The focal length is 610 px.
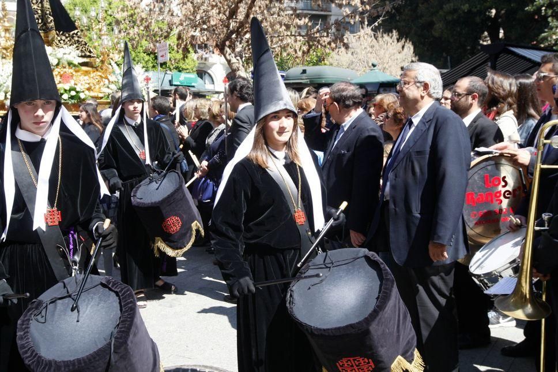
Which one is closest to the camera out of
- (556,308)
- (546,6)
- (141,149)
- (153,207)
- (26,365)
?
(26,365)

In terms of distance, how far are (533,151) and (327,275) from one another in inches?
80.5

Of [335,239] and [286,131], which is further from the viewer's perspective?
[335,239]

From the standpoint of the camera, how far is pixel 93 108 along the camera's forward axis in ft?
29.4

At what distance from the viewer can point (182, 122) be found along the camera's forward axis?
408 inches

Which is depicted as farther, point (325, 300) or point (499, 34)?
point (499, 34)

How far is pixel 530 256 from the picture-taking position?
325 cm

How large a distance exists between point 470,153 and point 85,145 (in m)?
2.48

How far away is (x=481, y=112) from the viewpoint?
5.16m

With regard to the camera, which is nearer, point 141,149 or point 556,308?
point 556,308

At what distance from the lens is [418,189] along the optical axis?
3.83 m

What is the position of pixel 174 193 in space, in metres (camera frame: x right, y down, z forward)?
(-0.97, 0.07, 5.64)

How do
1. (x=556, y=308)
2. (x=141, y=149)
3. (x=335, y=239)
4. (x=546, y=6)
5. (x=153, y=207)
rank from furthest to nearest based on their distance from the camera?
(x=546, y=6) > (x=141, y=149) > (x=153, y=207) > (x=335, y=239) > (x=556, y=308)

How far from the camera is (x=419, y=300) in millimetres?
3926

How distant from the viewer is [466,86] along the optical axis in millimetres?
5105

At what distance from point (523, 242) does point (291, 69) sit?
576 inches

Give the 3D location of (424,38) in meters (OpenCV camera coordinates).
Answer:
(7.52, -7.61, 31.45)

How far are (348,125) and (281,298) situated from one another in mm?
1999

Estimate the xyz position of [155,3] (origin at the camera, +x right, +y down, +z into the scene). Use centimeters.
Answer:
(-321, -472, 1581)

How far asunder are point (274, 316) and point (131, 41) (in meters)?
16.7

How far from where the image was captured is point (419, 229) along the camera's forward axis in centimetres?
382

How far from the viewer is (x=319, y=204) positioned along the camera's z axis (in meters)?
3.63

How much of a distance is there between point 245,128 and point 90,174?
7.25 feet
